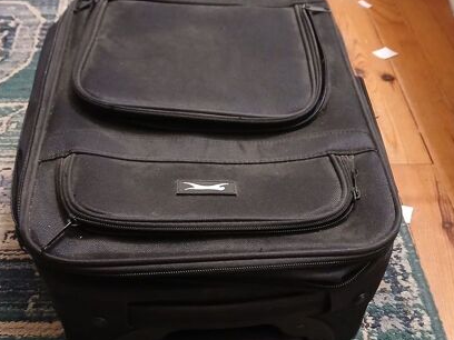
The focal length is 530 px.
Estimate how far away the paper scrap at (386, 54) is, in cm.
107.9
